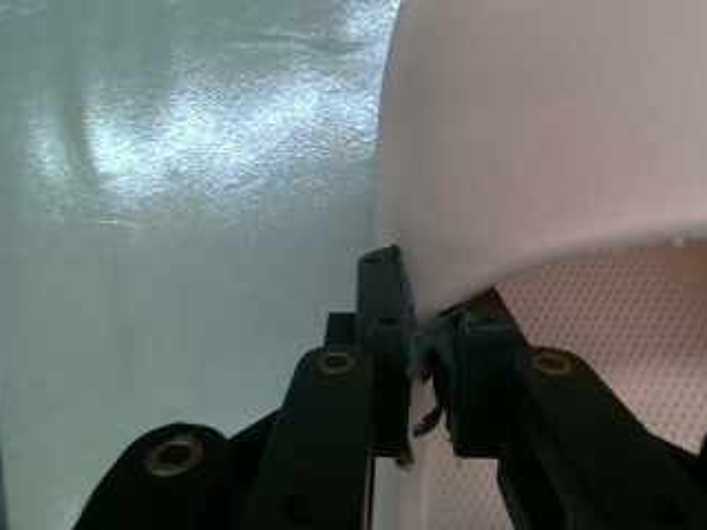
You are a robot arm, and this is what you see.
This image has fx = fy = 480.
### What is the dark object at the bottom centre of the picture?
A black two-fingered gripper

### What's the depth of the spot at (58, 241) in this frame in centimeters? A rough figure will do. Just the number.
35

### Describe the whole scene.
A black gripper with worn fingertips reaches up from the bottom of the view to the edge of a smooth, pale pink item with a curved outline. A shiny grey-green surface fills the left side, with a bright reflection near the top. At the lower right is a pink surface with a textured, dotted pattern.

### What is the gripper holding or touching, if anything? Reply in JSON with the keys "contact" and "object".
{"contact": true, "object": "edge of a smooth pale pink item"}

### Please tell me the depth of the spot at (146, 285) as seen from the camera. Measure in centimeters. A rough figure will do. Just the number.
34

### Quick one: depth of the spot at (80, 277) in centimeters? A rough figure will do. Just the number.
35

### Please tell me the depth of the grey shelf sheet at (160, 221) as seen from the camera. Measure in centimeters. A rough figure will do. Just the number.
34

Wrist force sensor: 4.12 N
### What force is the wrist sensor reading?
The wrist force sensor reads 4.12 N.

